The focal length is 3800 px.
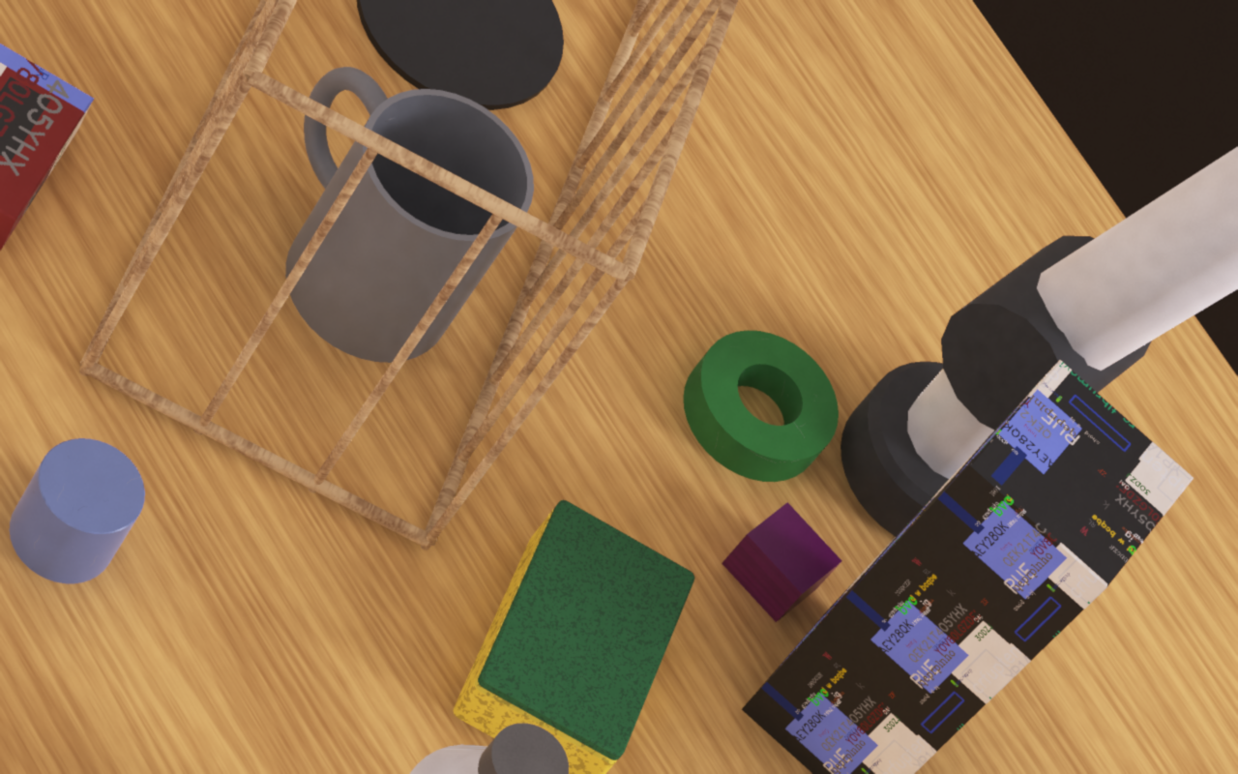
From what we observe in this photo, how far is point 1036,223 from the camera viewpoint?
6.038ft

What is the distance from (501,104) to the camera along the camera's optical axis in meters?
1.733

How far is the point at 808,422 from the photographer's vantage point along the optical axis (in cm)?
168.7

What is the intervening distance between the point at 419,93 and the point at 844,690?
305 millimetres

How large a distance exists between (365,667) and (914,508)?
274mm

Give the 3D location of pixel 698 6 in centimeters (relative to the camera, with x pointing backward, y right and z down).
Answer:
(-182.5, 3.8, -18.3)

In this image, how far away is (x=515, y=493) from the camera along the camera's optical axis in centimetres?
162.4

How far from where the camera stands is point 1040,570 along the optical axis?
57.73 inches

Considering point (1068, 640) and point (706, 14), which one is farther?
point (1068, 640)

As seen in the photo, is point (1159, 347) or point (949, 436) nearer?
point (949, 436)

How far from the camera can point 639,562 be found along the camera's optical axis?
1.588 metres

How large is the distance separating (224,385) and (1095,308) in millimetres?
360

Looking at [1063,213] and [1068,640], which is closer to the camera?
[1068,640]

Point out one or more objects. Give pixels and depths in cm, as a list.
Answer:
- box (972, 585): 149.2 cm
- sponge (576, 639): 155.3 cm

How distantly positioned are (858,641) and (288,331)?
0.280 metres

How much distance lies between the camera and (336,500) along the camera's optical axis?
5.177ft

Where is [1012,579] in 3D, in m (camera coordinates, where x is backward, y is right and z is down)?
(-1.477, 0.153, 0.075)

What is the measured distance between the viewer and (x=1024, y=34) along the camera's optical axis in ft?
7.613
